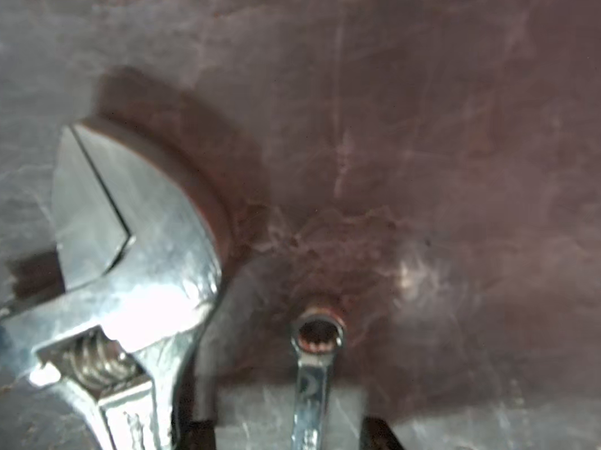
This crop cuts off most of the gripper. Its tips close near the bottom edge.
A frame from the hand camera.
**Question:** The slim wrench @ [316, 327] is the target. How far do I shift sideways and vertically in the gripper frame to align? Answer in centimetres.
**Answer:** 0.7 centimetres to the right; 2.9 centimetres up

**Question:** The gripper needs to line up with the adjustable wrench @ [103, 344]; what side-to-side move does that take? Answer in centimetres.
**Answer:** 3.8 centimetres to the left

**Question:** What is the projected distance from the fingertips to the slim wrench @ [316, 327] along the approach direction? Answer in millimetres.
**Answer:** about 8 millimetres

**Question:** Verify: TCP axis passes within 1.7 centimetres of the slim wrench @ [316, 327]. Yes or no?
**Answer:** no

